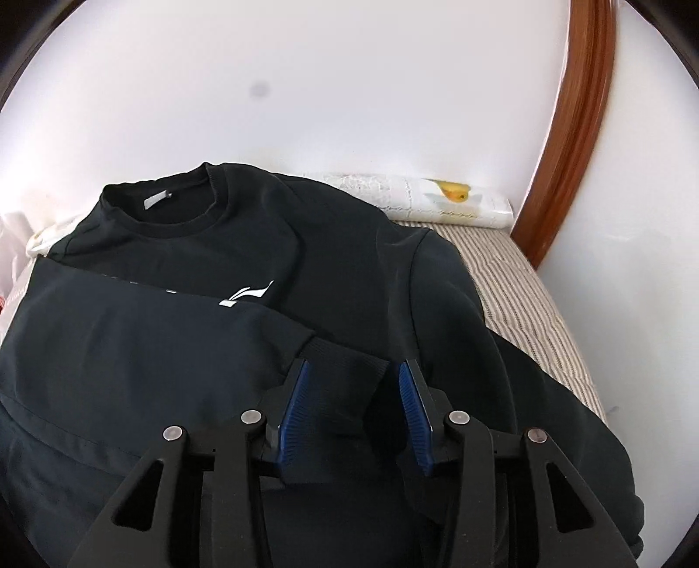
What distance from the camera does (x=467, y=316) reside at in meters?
0.182

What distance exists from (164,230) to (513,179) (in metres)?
0.494

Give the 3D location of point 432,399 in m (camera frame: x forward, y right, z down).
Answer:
(0.090, 0.028, 0.035)

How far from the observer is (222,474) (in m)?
0.052

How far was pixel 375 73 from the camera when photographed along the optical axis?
0.242 meters

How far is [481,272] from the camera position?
248 millimetres

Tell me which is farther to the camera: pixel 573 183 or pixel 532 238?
pixel 532 238

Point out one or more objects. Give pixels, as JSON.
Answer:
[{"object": "ribbed cuff", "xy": [345, 372]}]

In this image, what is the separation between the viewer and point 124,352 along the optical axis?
0.505ft

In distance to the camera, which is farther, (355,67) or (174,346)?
(355,67)

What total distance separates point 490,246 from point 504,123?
0.659 feet

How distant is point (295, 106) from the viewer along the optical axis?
0.873ft

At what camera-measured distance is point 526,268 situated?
0.265 metres

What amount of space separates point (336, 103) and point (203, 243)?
22.3cm

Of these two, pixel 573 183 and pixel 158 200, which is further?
pixel 573 183

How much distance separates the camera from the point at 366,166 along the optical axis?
1.086 feet

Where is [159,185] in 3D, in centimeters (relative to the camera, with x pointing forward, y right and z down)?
(25.7, -24.4, -14.4)

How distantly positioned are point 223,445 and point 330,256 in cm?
18.4
